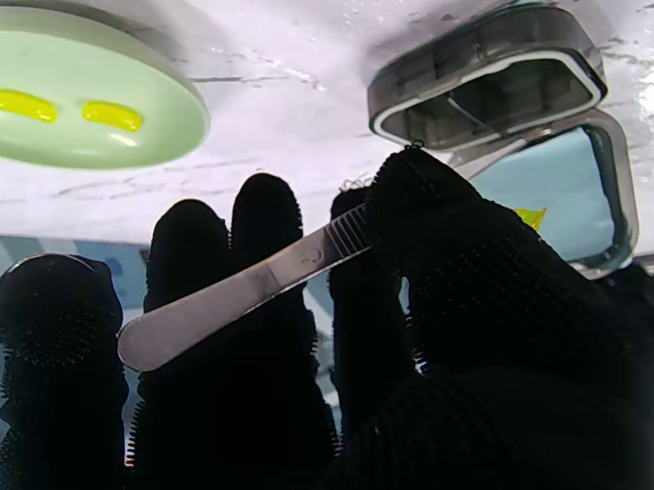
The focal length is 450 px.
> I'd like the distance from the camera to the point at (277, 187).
0.118 meters
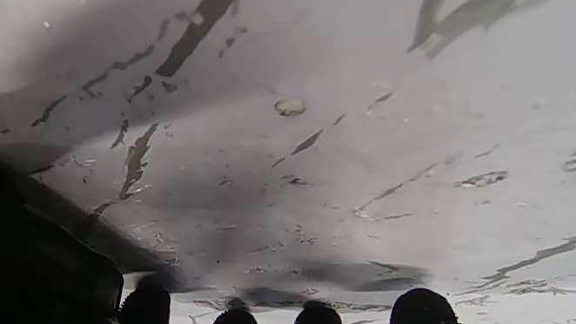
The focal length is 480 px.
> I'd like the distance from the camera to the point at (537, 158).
0.089 meters
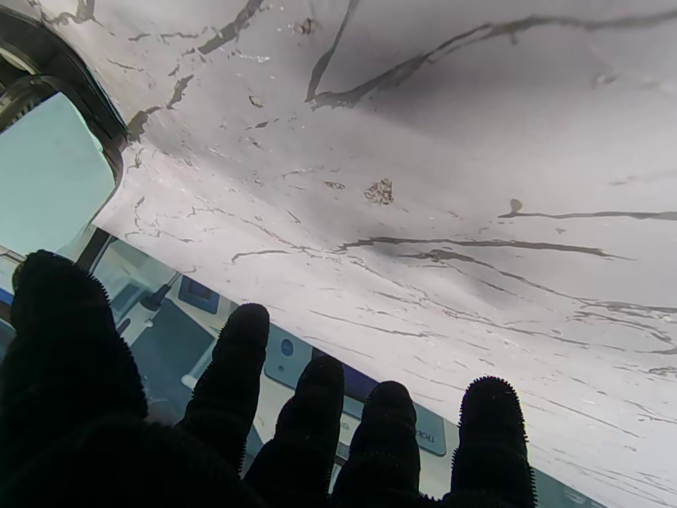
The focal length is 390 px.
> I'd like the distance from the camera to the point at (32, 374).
0.063 meters
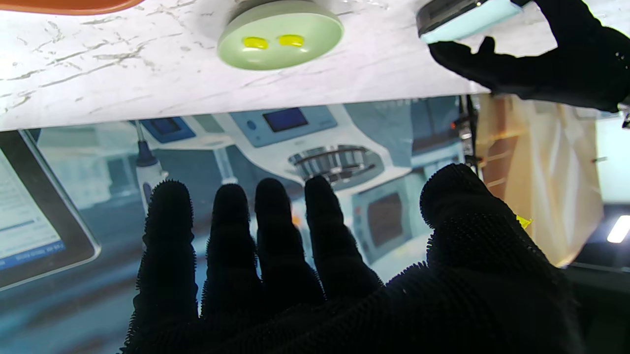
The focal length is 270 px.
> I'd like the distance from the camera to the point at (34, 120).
0.331 meters
